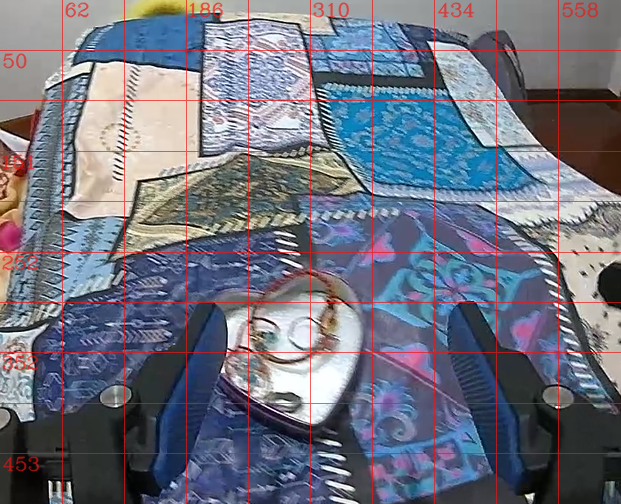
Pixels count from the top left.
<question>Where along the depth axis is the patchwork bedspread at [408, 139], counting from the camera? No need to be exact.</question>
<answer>59 cm.</answer>
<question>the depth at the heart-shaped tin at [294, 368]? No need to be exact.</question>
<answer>25 cm.</answer>
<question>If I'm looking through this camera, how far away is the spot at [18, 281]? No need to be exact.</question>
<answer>35 cm.</answer>
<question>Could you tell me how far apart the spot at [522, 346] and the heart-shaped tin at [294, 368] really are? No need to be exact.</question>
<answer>17 cm.</answer>
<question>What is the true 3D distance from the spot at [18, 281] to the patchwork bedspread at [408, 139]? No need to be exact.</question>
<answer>51 cm.</answer>
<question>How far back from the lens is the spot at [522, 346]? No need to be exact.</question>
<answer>29 cm.</answer>
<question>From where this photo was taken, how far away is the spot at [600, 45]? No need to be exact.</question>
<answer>161 cm.</answer>
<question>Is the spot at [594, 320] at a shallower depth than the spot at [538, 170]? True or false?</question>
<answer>True.</answer>
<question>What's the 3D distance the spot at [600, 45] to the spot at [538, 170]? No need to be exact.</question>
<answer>175 cm.</answer>
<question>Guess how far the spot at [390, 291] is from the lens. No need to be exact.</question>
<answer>30 cm.</answer>
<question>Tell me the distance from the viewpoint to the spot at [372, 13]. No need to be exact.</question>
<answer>135 cm.</answer>
